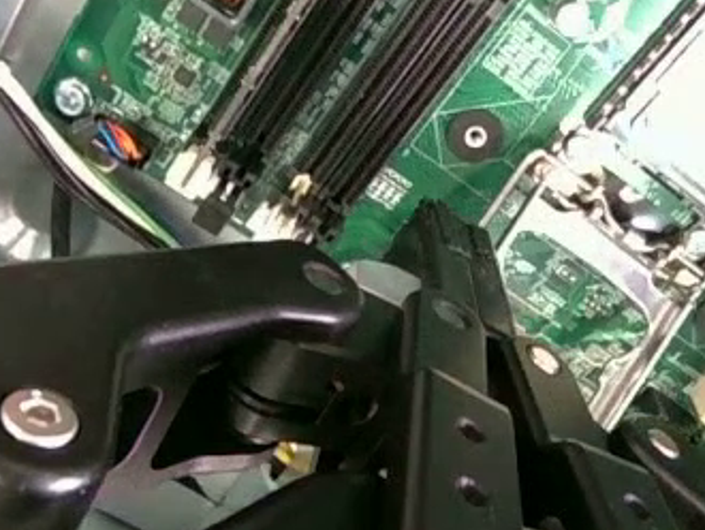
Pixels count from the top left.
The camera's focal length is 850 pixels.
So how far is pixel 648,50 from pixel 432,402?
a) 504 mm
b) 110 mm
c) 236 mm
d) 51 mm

b

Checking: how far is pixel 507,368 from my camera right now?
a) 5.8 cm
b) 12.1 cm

b

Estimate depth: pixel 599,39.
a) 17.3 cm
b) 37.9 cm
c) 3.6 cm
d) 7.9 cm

a

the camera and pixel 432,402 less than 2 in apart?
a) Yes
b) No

b

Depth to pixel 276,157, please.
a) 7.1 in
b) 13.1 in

a

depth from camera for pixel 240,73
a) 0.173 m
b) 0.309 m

a

